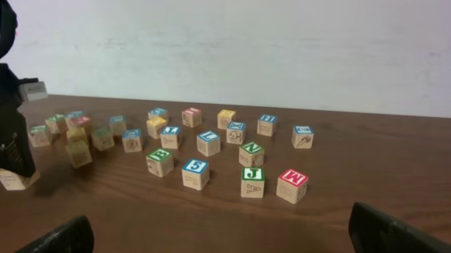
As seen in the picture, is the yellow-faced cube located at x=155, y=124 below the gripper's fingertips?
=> No.
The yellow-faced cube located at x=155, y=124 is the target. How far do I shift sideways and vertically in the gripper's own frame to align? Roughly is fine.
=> Go 11 centimeters left and 10 centimeters down.
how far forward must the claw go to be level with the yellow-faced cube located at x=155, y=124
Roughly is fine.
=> It's 38 centimeters.
